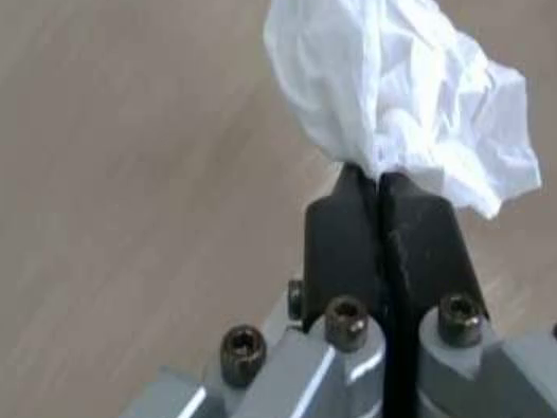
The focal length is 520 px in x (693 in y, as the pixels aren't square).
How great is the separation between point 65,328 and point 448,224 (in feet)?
0.467

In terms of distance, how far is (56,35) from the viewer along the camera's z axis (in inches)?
8.79

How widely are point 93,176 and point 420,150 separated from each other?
0.135 m

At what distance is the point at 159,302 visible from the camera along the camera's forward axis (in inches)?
7.99

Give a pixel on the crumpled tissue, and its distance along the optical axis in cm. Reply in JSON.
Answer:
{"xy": [385, 55], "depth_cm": 12.9}

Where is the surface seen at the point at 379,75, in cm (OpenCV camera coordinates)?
(2.6, -2.6, 13.0)

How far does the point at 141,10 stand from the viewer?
9.23 inches

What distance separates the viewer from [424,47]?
130 millimetres

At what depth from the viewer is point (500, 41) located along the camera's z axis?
0.272 m

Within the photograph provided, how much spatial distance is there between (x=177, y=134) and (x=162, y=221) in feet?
0.098

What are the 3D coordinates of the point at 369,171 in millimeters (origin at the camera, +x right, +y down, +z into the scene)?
(24, -7, 133)

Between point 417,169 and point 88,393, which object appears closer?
point 417,169

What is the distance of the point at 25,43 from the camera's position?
0.721 ft

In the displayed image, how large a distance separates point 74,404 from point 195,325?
46 millimetres

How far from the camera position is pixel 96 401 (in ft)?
0.623

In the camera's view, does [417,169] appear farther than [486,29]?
No

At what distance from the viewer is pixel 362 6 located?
0.124m
